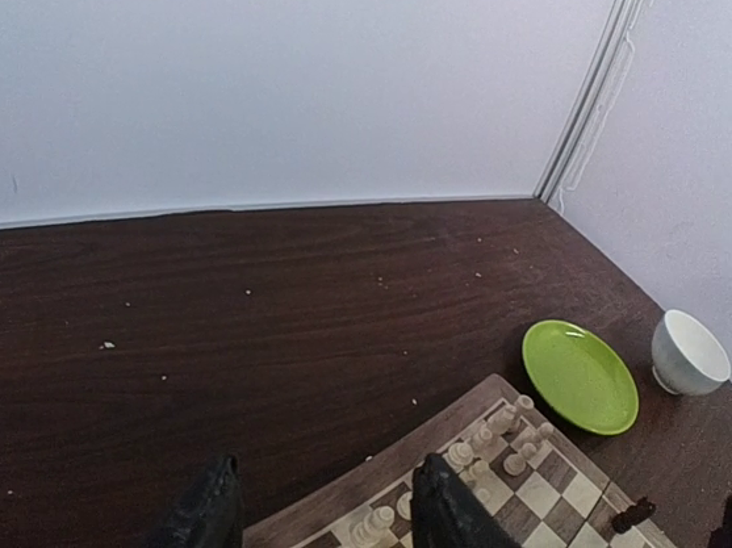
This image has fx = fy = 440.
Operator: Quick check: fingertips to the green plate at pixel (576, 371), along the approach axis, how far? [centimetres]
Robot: Roughly 25.2 centimetres.
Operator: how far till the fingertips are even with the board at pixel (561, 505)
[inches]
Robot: About 3.6 inches, forward only.
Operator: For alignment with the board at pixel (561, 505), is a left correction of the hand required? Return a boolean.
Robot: false
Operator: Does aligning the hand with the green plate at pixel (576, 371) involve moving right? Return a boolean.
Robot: true
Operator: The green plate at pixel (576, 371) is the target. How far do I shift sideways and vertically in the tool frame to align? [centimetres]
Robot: Go 26.2 centimetres to the right and 20.0 centimetres down.
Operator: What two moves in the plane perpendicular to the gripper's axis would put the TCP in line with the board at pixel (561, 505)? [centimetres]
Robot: In gripper coordinates, pointing the fingers straight at the board at pixel (561, 505) calls for a shift of 17.2 centimetres to the right and 19.1 centimetres down.
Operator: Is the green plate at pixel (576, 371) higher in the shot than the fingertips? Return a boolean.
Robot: True.
